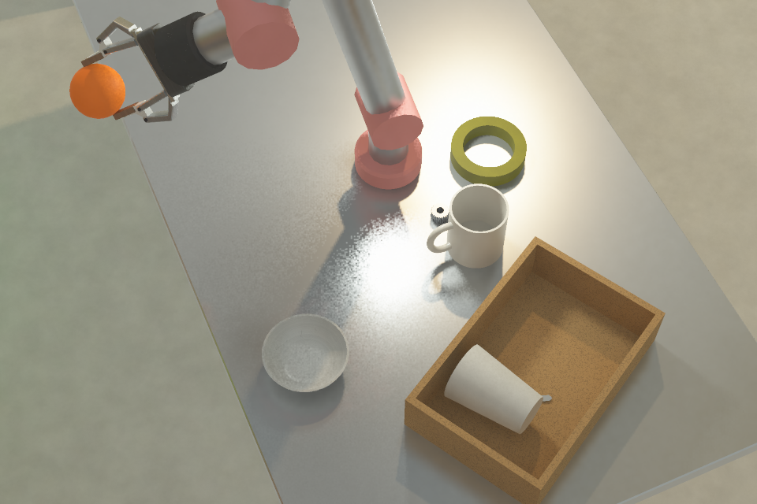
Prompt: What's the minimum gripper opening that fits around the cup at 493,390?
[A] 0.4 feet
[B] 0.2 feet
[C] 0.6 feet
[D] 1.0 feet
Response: B

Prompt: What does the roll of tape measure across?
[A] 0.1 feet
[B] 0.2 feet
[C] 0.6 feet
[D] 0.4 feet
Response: D

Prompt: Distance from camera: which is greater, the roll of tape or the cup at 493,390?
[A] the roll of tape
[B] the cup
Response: A

